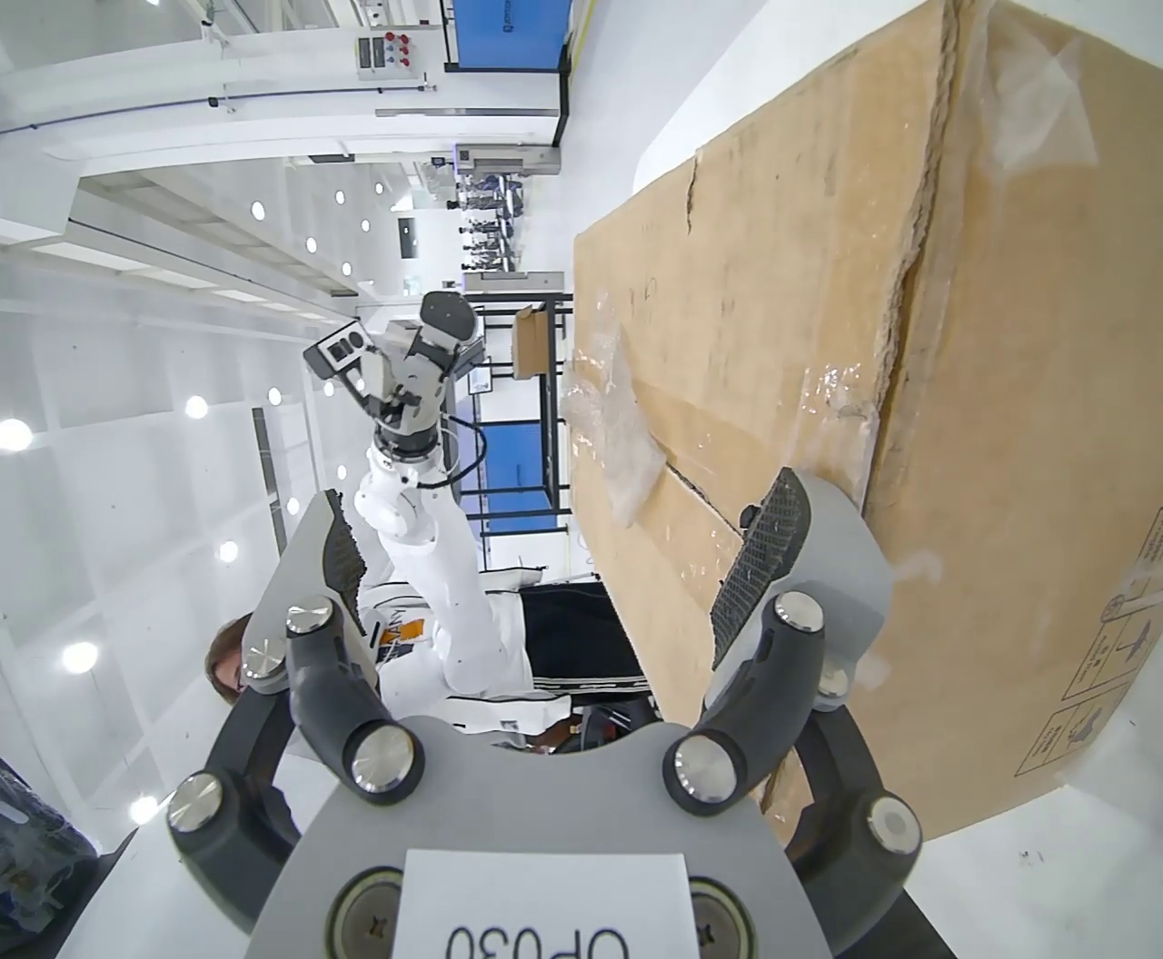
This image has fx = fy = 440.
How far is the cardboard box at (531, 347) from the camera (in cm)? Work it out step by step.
Actual span ≈ 23.6 cm
Endpoints: (531, 307), (531, 377)
Span in pixels = 377 − 307 = 70 px
Distance from the camera = focal length × actual span ÷ span in pixels = 440 × 23.6 ÷ 70 = 148.3 cm
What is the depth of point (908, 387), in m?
0.080
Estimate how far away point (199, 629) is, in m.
3.519
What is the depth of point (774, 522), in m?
0.088
